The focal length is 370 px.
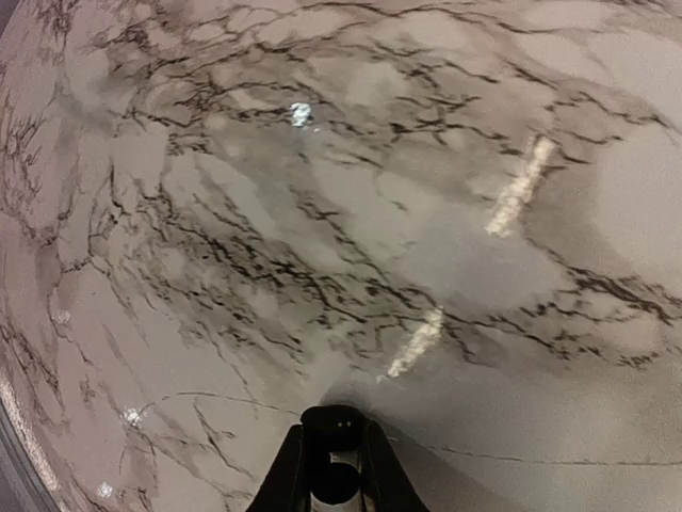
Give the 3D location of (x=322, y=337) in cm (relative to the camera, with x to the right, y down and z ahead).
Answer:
(-0.3, 2.4, 10.2)

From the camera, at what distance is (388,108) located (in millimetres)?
98

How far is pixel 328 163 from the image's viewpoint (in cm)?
10.4

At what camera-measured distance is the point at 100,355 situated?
143mm

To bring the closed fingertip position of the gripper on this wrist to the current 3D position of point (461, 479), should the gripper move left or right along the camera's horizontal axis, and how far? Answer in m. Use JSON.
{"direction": "right", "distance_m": 0.035}

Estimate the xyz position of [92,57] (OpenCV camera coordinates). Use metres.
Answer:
(-0.146, -0.119, 0.168)

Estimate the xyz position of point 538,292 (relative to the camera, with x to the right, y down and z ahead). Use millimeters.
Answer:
(51, 10, 81)

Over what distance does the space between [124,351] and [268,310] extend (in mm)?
78

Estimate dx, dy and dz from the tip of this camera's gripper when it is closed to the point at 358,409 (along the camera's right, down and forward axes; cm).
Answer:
(0.6, -0.8, 0.3)

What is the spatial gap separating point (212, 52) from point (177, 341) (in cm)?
11.2

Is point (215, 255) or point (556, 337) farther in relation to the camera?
point (215, 255)

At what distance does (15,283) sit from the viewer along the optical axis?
191 millimetres

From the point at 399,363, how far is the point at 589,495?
71mm

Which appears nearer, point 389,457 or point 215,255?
point 389,457

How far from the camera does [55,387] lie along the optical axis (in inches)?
6.42

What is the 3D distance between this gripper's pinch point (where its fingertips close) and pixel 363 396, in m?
0.015

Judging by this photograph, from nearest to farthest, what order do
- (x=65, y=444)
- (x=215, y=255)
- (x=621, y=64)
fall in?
(x=621, y=64), (x=215, y=255), (x=65, y=444)

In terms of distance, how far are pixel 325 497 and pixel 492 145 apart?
0.103 m

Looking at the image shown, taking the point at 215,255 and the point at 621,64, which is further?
the point at 215,255

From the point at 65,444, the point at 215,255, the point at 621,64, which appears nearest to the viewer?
the point at 621,64

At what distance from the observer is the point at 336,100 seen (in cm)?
10.5

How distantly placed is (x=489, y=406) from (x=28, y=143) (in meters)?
0.312

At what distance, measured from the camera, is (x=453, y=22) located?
92 mm

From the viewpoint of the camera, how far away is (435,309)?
3.57 inches

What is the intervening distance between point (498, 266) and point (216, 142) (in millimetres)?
99

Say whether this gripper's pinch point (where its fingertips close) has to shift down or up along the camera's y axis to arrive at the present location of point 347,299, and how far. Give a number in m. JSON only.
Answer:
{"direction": "up", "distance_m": 0.039}

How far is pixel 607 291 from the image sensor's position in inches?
2.90
